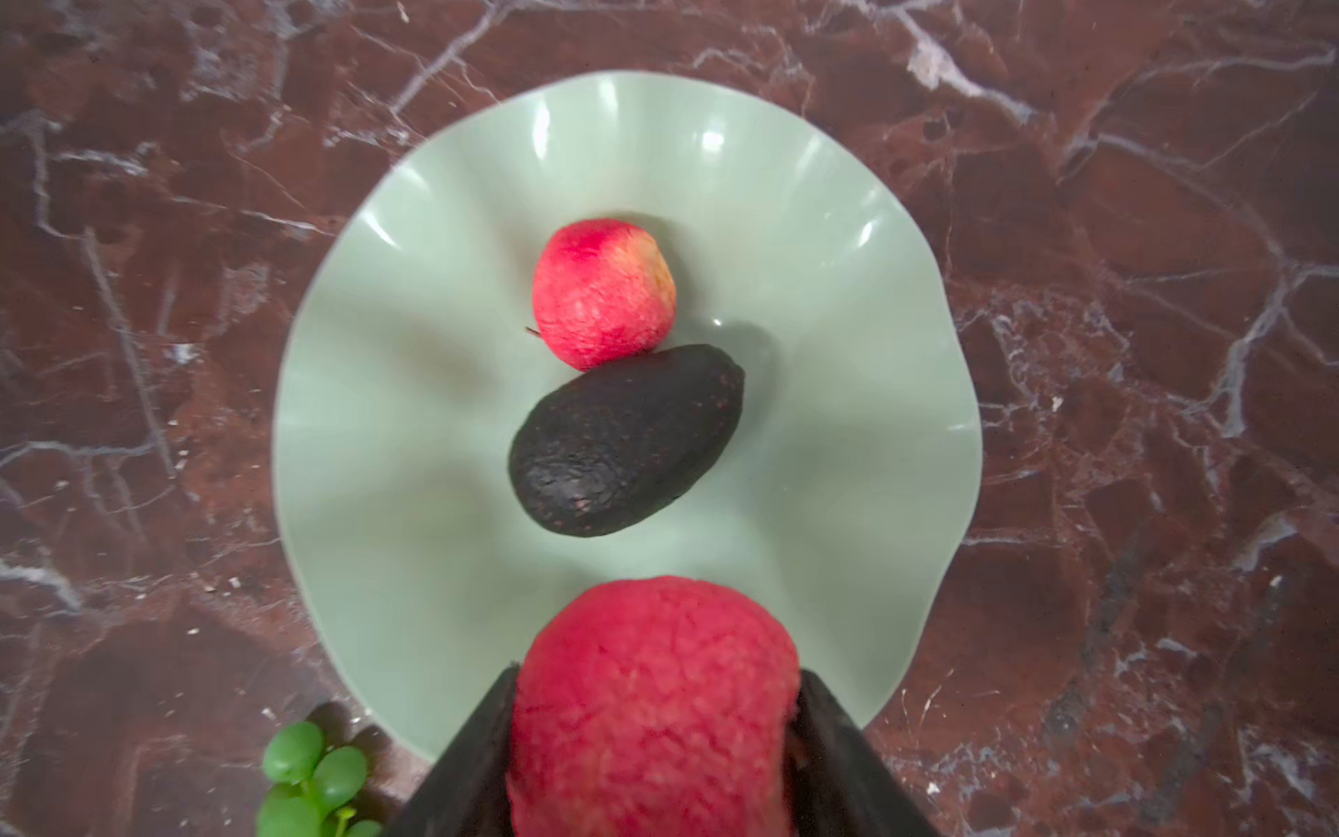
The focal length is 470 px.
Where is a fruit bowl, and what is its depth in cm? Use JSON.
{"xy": [405, 406], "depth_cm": 18.1}
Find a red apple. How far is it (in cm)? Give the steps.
Position in the image: (604, 293)
Endpoints: (533, 311), (669, 269)
Span in pixels = √((669 - 533)² + (311 - 269)²) = 142 px
Actual span ≈ 5.3 cm
Depth = focal length · actual span / span in pixels = 470 · 5.3 / 142 = 17.5 cm
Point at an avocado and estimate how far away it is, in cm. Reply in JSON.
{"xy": [625, 441], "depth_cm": 15.6}
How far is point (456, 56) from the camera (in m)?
0.253
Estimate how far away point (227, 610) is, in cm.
21.1
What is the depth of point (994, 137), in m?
0.228
